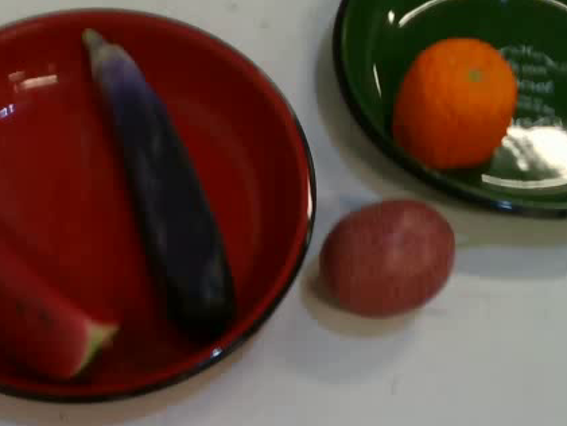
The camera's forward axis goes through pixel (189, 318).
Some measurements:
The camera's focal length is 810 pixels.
Query: Give me the signed offset of the dark purple eggplant from the camera along each of the axes x right, y down, z forward, in cm.
Result: [-0.3, -3.8, 41.9]
